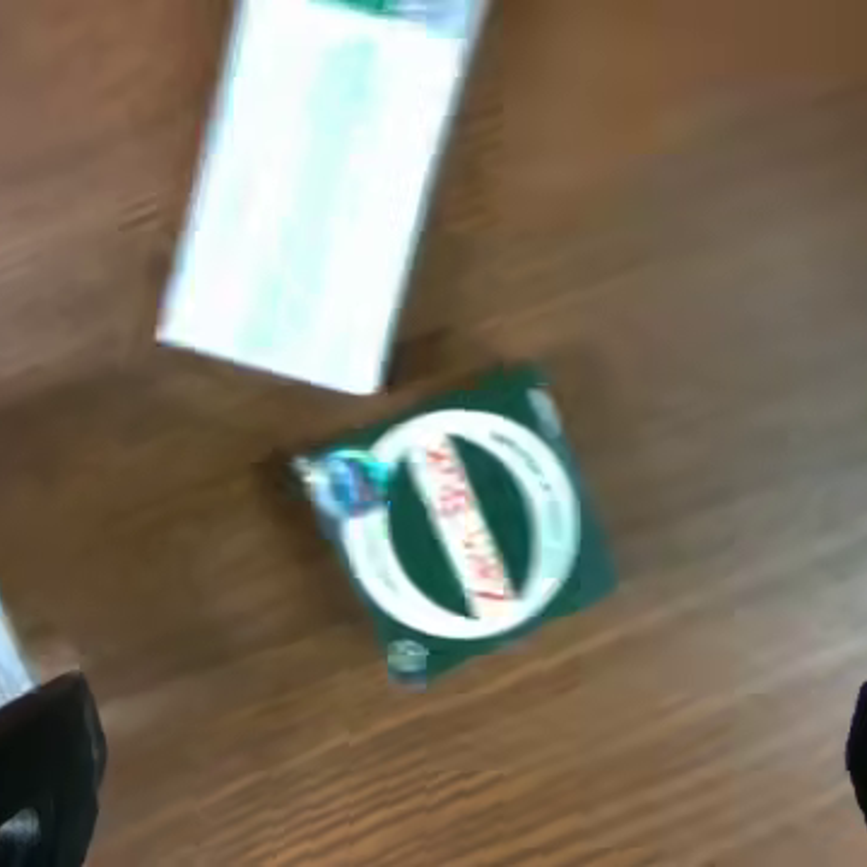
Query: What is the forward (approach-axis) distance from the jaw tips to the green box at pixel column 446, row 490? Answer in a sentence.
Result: Along where the gripper points, the separation between its tips and the green box is 96 millimetres.
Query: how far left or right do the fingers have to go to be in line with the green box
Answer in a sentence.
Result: The horizontal offset in the image from the tool tip to the green box is 12 millimetres to the left.
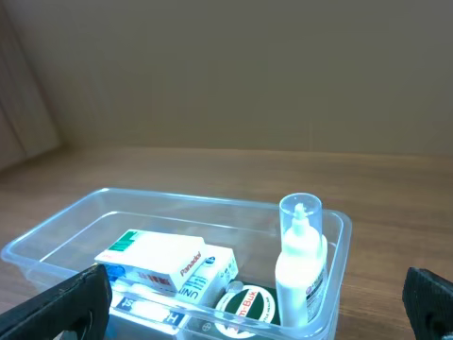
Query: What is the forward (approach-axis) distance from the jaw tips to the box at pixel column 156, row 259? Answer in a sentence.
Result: Along where the gripper points, the separation between its tips and the box at pixel column 156, row 259 is 167 millimetres.
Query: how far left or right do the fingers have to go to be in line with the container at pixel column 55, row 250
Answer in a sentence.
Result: The horizontal offset in the image from the tool tip to the container is 233 millimetres to the left.
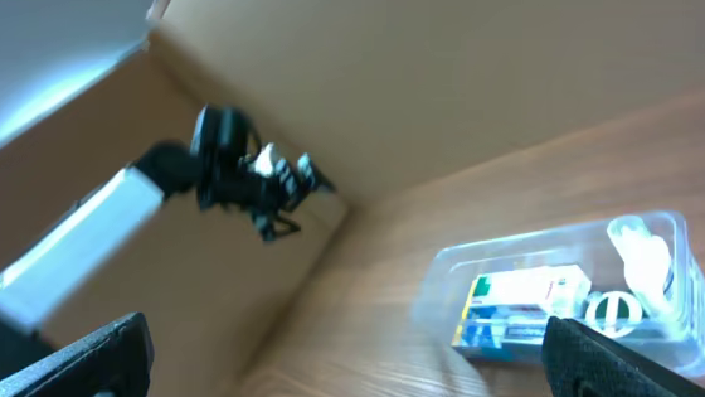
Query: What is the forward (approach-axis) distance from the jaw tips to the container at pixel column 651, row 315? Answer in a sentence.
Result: Along where the gripper points, the separation between its tips and the container is 223 millimetres.
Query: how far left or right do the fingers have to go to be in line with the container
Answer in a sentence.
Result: The horizontal offset in the image from the tool tip to the container is 273 millimetres to the right.
